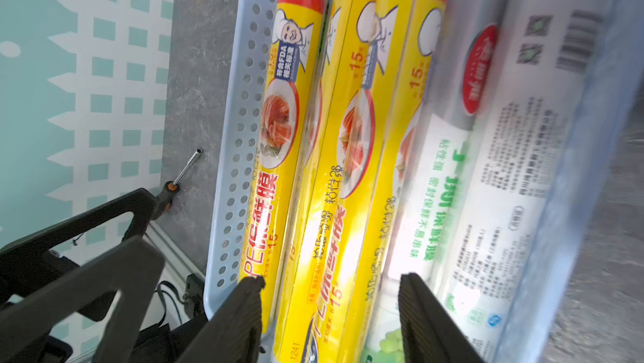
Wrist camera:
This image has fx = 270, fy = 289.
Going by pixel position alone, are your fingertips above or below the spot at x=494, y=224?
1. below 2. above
1
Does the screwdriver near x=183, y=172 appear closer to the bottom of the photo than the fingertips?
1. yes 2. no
2
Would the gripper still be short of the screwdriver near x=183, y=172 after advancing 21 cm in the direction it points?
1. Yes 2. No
1
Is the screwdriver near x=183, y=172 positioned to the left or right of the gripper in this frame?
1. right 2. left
2
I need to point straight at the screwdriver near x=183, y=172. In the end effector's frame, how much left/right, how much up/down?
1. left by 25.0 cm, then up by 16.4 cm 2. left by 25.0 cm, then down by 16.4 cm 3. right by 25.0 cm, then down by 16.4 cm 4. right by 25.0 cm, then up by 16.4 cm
2
